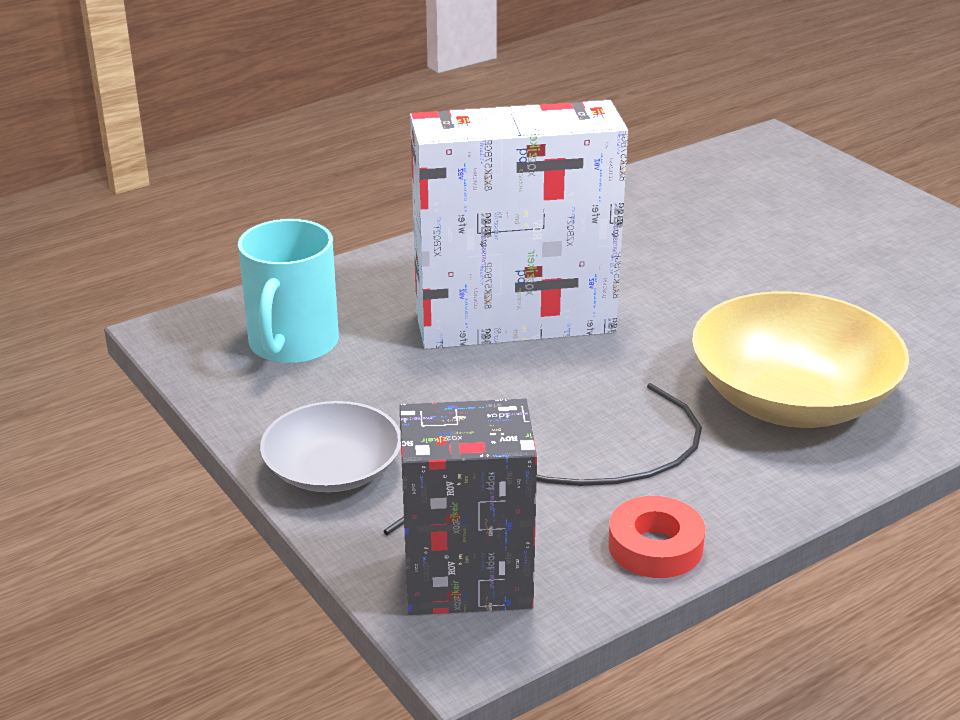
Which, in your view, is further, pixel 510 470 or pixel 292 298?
pixel 292 298

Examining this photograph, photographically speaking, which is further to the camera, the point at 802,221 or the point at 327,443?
the point at 802,221

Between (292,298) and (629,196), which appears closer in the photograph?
(292,298)

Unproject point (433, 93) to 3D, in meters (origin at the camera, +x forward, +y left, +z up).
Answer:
(4.090, 0.132, 0.755)

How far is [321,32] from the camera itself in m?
3.952

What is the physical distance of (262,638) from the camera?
2.274 metres

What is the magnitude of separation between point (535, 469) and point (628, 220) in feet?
1.911

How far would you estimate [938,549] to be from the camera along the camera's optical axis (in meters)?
2.448

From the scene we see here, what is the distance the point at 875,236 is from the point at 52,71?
2591 mm

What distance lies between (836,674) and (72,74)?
92.62 inches

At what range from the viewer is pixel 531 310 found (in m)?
1.237

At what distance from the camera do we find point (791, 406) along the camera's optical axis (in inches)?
42.73

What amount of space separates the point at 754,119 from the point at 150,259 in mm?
1686

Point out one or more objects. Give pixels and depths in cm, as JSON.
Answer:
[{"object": "box", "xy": [468, 505], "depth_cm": 91.9}]

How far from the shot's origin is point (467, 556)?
942 mm

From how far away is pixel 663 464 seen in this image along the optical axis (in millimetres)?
1106

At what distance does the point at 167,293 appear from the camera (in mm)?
3165

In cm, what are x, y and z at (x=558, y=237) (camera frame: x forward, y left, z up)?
(120.2, -6.5, 10.2)
